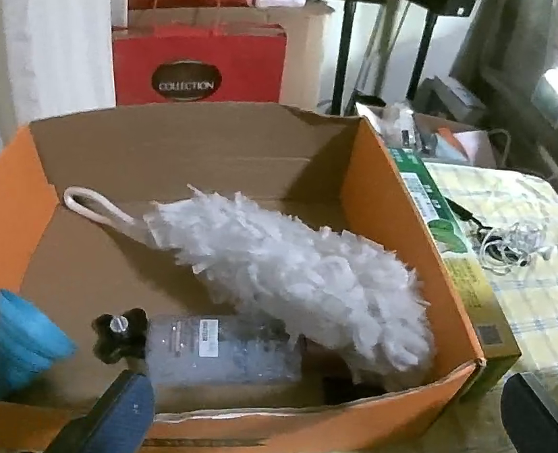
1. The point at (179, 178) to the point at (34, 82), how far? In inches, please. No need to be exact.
About 7in.
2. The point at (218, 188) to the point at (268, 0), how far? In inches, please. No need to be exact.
About 20in.
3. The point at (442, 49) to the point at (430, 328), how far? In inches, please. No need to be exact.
About 46in.
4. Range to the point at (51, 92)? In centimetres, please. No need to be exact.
I'd estimate 37cm.
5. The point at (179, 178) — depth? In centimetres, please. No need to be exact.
Roughly 37cm from the viewpoint.
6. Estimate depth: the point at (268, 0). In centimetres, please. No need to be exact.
Estimated at 71cm.
